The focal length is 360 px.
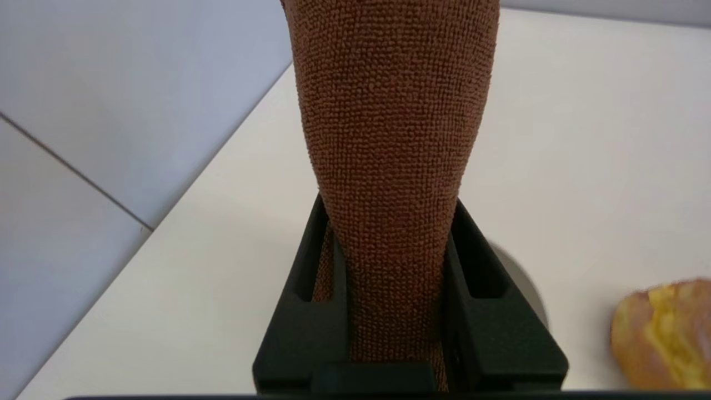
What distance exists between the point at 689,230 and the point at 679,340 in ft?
0.38

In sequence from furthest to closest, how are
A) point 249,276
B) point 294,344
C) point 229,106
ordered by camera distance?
point 229,106
point 249,276
point 294,344

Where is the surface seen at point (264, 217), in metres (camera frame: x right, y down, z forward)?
(-0.074, 0.017, 0.306)

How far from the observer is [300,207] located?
30.5cm

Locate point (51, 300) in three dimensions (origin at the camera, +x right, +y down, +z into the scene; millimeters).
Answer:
(-226, 78, 267)

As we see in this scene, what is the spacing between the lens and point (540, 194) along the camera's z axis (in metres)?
0.28

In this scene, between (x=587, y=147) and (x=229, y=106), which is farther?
(x=229, y=106)

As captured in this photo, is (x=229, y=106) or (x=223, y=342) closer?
(x=223, y=342)

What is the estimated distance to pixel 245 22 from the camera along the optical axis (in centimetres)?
34.9

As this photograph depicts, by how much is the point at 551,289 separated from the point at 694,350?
0.252 feet

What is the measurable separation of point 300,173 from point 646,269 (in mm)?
269

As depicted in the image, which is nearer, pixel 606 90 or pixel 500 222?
pixel 500 222

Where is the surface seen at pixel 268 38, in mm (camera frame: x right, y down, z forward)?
(-90, -172, 386)

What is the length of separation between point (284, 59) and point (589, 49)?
32.4 cm

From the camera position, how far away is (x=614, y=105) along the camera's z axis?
31.6cm

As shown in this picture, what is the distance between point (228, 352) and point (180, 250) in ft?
0.33

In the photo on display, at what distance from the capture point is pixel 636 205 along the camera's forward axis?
0.863 feet

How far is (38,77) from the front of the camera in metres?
0.22

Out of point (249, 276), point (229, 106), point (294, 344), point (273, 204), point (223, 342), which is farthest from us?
point (229, 106)

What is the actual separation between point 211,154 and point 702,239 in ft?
1.33

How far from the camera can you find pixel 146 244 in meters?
0.31

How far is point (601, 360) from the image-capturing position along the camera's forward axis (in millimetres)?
212

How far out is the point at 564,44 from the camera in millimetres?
368
